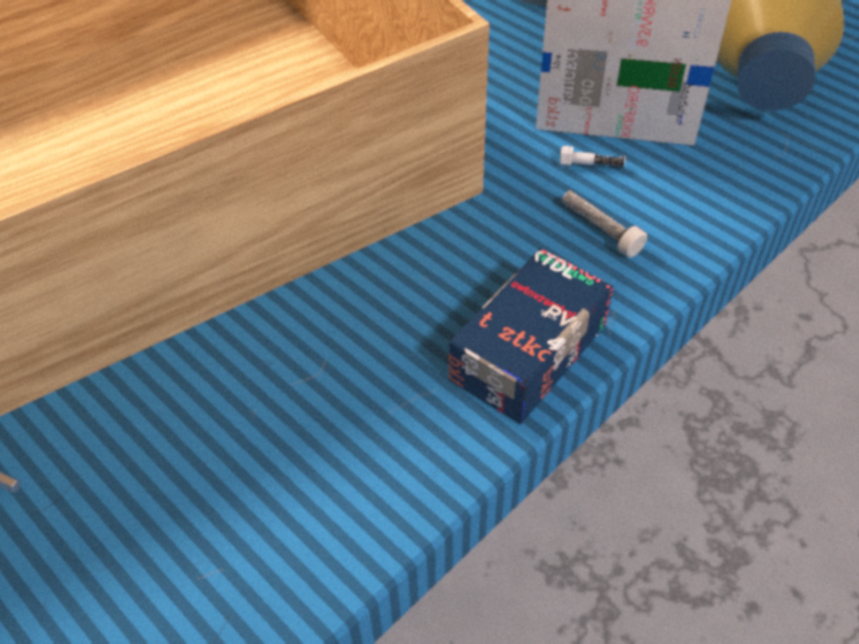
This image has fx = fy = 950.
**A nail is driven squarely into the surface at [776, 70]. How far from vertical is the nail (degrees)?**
90 deg.

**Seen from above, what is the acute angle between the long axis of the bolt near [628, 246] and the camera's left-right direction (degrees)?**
49 deg.

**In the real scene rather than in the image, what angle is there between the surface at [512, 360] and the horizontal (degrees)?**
0 deg.

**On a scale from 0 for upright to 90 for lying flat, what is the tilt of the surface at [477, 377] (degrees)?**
0 deg.

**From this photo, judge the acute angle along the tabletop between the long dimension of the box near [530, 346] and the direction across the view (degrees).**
52 deg.

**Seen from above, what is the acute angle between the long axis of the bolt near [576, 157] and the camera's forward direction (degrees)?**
79 deg.

